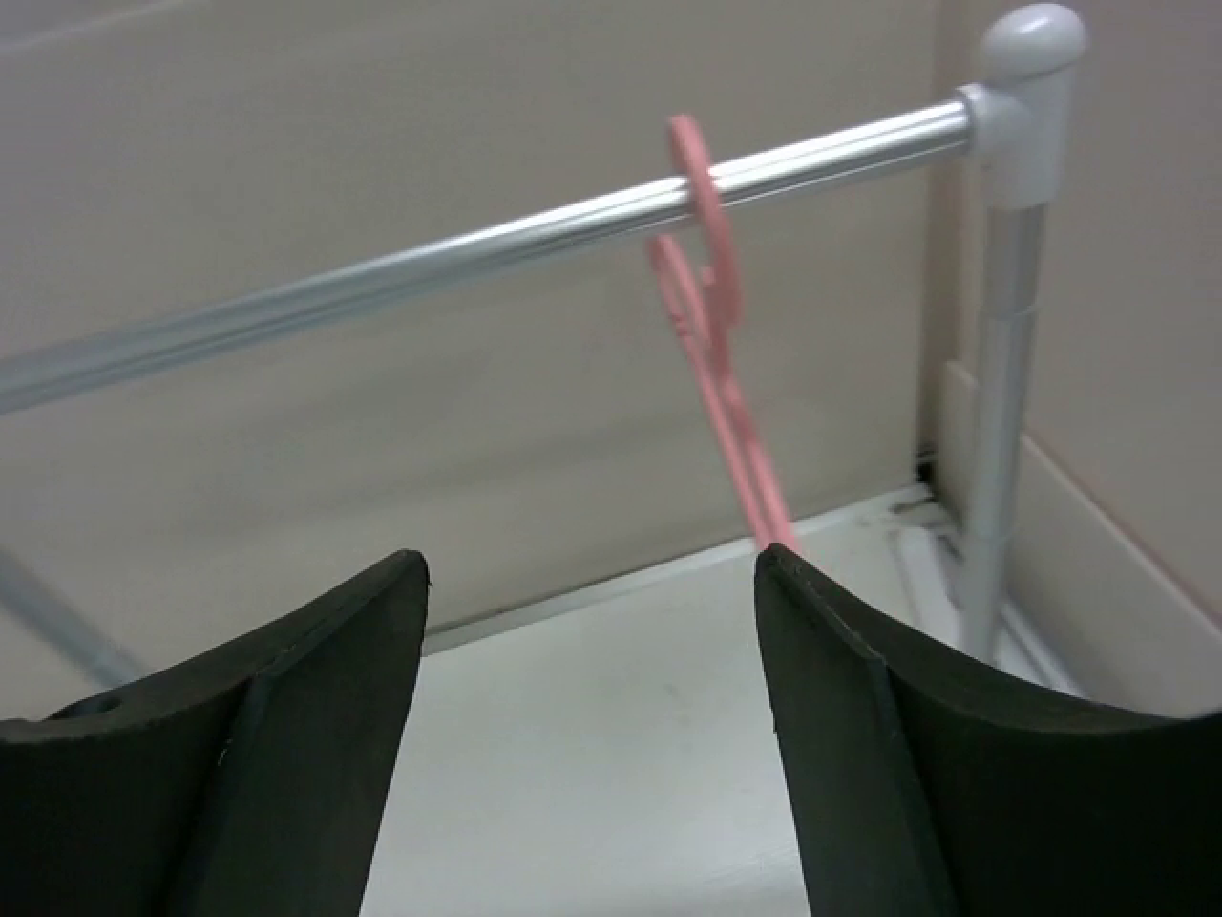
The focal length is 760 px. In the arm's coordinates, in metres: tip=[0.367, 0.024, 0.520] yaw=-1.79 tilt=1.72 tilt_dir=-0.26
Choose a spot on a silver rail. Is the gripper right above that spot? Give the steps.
Silver rail: pixel (476, 241)
Where the gripper would land: below the image
Error right in the image ≈ -0.044 m
Error up in the image ≈ 0.156 m
Image right, in the arm's axes = (cos(yaw), sin(yaw)) = (cos(-1.79), sin(-1.79)) = (-0.217, -0.976)
Image up, in the arm's axes = (-sin(yaw), cos(yaw)) = (0.976, -0.217)
Move = error right · image right + error up · image up = -0.044 · (-0.217, -0.976) + 0.156 · (0.976, -0.217) = (0.162, 0.009) m
Target = tip + move = (0.367, 0.024) + (0.162, 0.009) = (0.529, 0.033) m
Length of the move = √(0.162² + 0.009²) = 0.162 m
Lined up (within 0.02 m)? 0.162 ≥ 0.02, so no
